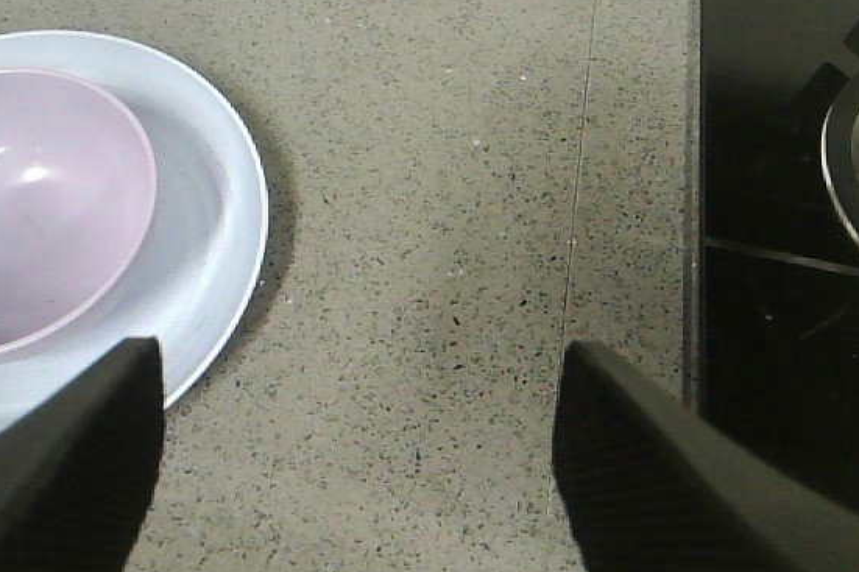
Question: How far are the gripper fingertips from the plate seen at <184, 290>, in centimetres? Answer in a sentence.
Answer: The plate seen at <184, 290> lies roughly 23.5 centimetres from the fingertips.

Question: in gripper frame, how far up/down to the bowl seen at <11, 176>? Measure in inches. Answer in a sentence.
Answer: The up/down offset of the bowl seen at <11, 176> from the tool axis, in the gripper's own frame, is 2.0 inches down.

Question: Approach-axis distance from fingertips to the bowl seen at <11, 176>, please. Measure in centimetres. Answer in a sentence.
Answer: Counting only the direction the gripper points, the bowl seen at <11, 176> is ahead of the jaw tips by 24.7 centimetres.

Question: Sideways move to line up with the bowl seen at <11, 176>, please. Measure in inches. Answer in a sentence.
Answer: The horizontal offset in the image from the tool tip to the bowl seen at <11, 176> is 6.6 inches left.

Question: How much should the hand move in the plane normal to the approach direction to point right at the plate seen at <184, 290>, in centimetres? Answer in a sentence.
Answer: In the gripper's frame, pointing the fingers straight at the plate seen at <184, 290> calls for a shift of 7.9 centimetres left and 8.8 centimetres down.

